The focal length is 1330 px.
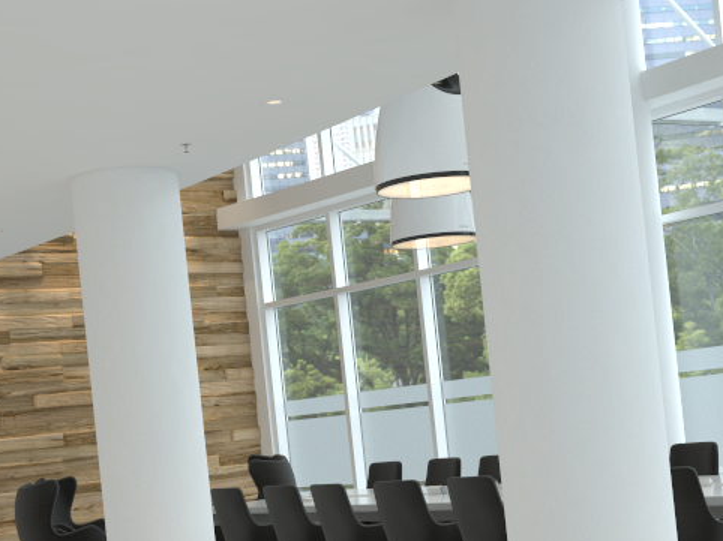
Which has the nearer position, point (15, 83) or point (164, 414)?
point (15, 83)

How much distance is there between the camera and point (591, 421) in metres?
4.83

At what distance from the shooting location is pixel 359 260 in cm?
1761

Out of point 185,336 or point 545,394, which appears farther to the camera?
point 185,336

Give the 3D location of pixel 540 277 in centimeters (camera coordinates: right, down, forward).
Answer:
(66, 3, 492)

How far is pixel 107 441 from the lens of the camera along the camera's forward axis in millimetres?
8070

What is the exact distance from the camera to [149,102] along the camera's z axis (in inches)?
264

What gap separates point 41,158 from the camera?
25.3 ft

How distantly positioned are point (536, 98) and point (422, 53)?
141 cm

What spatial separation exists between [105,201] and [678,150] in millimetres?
7331

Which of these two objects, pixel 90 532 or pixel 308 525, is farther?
pixel 90 532

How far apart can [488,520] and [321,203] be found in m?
9.03

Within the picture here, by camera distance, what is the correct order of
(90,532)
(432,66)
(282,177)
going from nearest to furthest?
1. (432,66)
2. (90,532)
3. (282,177)

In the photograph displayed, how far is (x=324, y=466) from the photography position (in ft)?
59.5

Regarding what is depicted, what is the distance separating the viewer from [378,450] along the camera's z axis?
1732 centimetres

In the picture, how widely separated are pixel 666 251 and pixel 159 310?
23.5ft

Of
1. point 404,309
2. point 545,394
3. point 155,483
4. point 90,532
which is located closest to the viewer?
point 545,394

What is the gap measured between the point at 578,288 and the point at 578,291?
0.04 ft

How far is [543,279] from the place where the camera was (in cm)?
491

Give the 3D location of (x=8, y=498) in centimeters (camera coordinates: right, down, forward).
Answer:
(-439, 284, 1657)

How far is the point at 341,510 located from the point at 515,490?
17.1ft

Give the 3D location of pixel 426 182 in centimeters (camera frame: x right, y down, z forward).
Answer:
(47, -63, 966)

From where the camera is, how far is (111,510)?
8042mm
